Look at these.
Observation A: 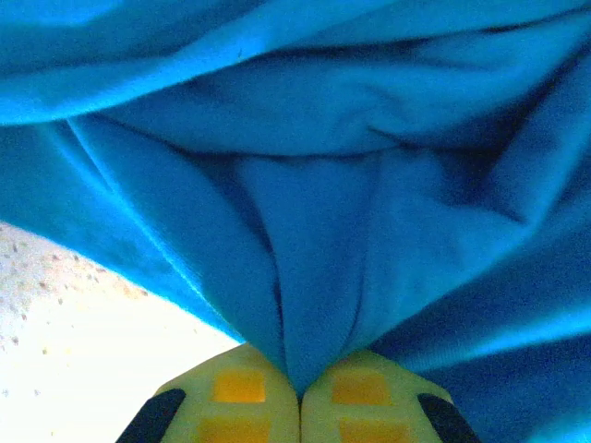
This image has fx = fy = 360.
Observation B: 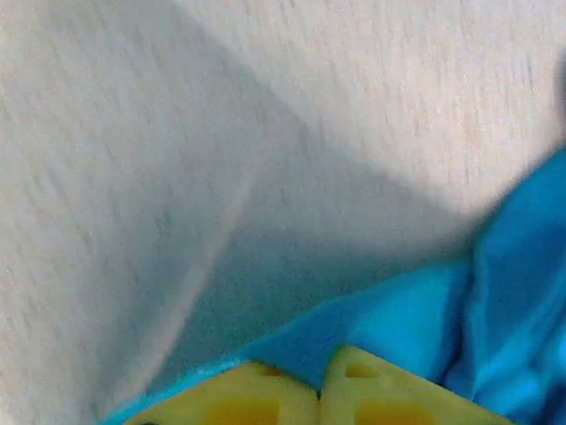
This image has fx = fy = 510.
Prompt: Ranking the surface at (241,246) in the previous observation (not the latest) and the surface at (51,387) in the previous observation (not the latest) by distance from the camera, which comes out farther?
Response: The surface at (51,387) in the previous observation (not the latest).

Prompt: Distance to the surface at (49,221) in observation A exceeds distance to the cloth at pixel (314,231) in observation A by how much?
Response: 1.0 inches.

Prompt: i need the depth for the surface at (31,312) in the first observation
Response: 5.1 inches.

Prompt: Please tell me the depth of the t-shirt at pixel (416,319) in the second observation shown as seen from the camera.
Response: 11.5 inches.

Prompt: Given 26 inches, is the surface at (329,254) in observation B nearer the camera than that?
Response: Yes.

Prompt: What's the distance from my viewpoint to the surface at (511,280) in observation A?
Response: 3.8 inches.

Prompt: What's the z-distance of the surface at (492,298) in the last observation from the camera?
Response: 12.0 inches.

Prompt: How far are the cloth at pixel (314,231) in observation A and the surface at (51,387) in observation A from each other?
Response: 4.7 inches.

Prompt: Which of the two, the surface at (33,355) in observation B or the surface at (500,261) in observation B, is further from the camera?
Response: The surface at (500,261) in observation B.

